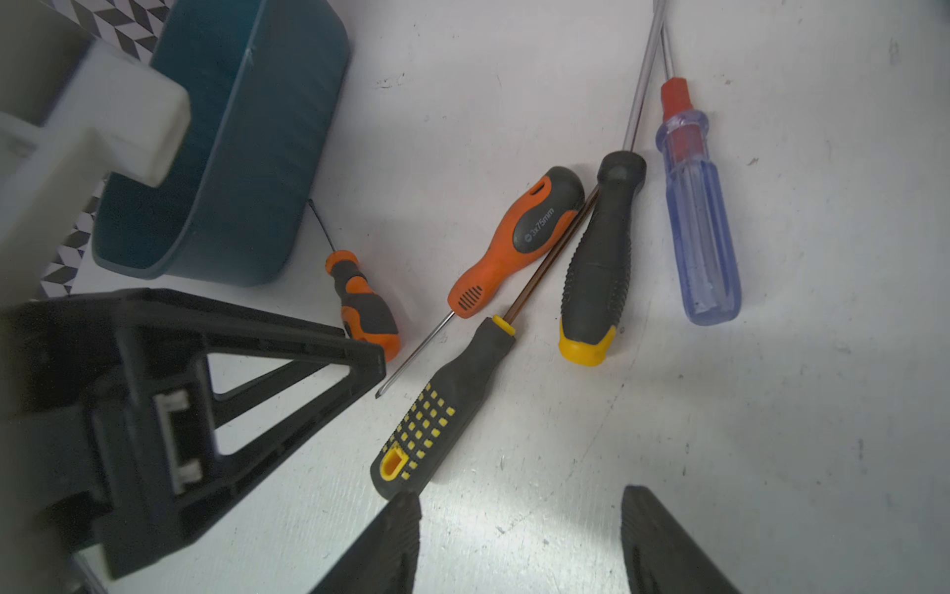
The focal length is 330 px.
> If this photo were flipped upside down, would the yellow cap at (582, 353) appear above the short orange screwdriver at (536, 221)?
yes
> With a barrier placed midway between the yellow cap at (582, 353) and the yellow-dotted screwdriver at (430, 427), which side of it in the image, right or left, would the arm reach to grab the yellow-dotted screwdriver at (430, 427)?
left
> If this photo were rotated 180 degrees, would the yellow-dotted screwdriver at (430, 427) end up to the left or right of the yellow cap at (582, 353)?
right
